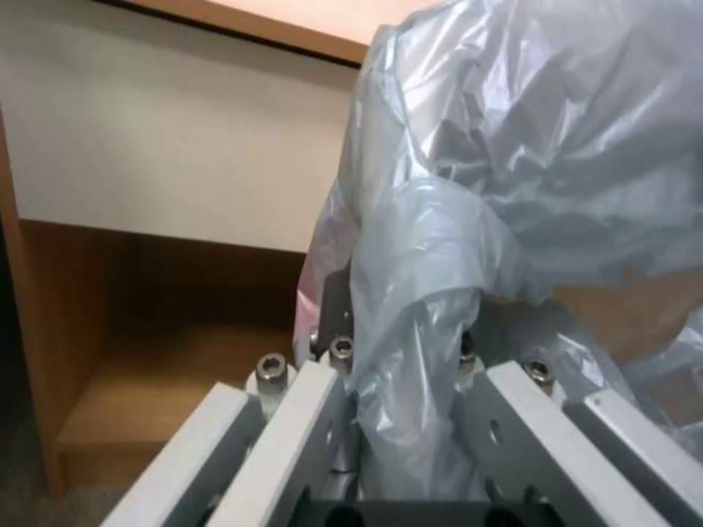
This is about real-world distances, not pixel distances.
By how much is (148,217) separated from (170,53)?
0.363 ft

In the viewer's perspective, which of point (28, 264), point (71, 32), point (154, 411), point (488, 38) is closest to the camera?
point (488, 38)

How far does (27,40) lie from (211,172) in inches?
5.74

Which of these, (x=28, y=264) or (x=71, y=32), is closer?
(x=71, y=32)

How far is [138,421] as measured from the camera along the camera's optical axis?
0.458 meters

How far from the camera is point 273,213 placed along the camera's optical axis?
1.109ft

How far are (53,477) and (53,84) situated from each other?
36.5 centimetres

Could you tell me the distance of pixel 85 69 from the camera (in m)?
0.278

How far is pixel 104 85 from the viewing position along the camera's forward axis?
28.3 centimetres

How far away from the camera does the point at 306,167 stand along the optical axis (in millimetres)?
326

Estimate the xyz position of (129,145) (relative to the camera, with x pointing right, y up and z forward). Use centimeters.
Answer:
(-18.8, 7.5, 30.0)

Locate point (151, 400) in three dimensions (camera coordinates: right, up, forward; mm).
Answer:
(-272, -139, 484)

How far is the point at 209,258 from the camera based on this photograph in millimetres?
687

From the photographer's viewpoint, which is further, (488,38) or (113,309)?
(113,309)

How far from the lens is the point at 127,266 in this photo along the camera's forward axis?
1.953ft

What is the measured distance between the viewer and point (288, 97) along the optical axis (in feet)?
0.994

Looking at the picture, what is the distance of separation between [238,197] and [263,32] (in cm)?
10.9

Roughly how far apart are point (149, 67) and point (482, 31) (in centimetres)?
27.0

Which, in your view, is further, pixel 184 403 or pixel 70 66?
pixel 184 403

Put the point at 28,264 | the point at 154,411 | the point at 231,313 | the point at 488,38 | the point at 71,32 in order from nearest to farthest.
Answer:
the point at 488,38 < the point at 71,32 < the point at 28,264 < the point at 154,411 < the point at 231,313

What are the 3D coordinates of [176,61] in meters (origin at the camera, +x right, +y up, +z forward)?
(-0.139, 0.121, 0.282)

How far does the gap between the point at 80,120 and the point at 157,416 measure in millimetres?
301

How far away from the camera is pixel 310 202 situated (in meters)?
0.339
